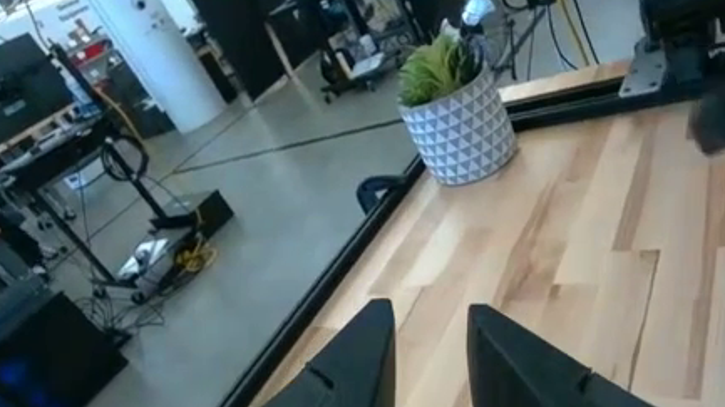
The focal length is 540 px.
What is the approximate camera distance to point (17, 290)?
278.8cm

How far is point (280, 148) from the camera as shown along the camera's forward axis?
4.553m

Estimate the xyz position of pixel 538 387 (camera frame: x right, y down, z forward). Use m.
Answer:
(0.023, 0.024, 0.069)

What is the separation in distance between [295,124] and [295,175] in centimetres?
121.6

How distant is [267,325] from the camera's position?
240.0cm

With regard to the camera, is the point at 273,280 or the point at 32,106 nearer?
the point at 273,280

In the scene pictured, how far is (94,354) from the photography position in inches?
103.06

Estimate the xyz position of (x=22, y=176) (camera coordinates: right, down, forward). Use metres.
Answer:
(-1.831, -0.142, 2.993)

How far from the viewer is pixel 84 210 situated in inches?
164.55

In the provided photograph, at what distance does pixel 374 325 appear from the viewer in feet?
0.300

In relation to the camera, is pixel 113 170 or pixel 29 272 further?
pixel 113 170

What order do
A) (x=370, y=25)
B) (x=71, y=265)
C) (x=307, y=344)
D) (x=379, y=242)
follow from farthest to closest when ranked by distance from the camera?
(x=370, y=25)
(x=71, y=265)
(x=379, y=242)
(x=307, y=344)

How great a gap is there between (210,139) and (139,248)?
2.097m

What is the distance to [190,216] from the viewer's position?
3.581 metres

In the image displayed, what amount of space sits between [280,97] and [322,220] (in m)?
3.033

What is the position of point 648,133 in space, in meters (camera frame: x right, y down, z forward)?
(0.337, -0.083, 0.626)

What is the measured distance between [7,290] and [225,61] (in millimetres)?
3255

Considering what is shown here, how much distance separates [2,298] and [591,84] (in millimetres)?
2997

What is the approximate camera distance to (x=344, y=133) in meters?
4.142

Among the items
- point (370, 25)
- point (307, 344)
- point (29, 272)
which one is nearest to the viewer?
point (307, 344)

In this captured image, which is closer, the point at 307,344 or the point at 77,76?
the point at 307,344

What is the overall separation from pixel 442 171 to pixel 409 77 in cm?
13.3

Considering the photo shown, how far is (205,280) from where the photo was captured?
122.66 inches
